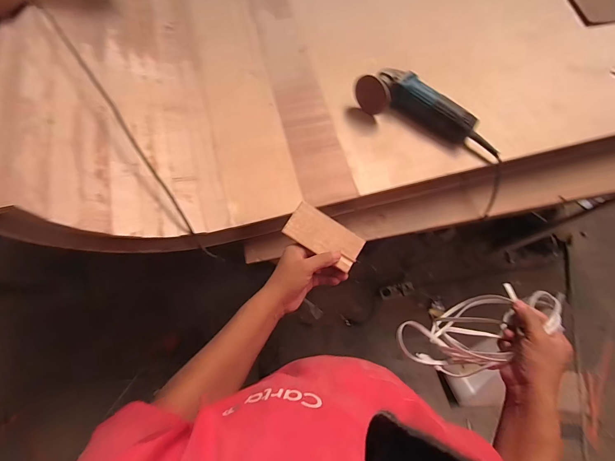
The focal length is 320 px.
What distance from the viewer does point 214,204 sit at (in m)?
0.69

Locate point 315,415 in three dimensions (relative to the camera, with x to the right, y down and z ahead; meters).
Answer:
(0.007, 0.154, 0.267)

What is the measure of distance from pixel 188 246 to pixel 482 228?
4.452 ft

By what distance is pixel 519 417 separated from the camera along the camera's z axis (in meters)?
0.43

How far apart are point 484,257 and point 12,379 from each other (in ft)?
7.80

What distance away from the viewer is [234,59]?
853mm

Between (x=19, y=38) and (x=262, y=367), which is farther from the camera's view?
(x=262, y=367)

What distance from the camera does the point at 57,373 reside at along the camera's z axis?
1.65m

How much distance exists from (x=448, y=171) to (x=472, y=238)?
96.0 cm

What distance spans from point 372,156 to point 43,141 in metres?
0.62

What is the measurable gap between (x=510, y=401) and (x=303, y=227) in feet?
1.28

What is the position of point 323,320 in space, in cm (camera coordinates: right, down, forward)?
(7.6, 42.3, 151.1)

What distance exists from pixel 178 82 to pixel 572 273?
1.76 metres

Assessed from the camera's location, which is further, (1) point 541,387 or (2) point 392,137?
(2) point 392,137

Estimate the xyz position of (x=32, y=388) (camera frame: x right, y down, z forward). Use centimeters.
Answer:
(-140.7, 81.0, 164.6)

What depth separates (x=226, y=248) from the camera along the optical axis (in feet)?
5.01

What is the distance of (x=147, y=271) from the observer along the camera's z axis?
4.849 ft

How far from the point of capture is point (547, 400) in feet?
1.39

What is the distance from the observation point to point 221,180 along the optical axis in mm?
708

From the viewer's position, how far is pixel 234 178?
0.71 metres

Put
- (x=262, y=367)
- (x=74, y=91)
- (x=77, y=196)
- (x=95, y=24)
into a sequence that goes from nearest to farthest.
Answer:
(x=77, y=196) < (x=74, y=91) < (x=95, y=24) < (x=262, y=367)

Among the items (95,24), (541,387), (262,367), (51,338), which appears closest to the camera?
(541,387)
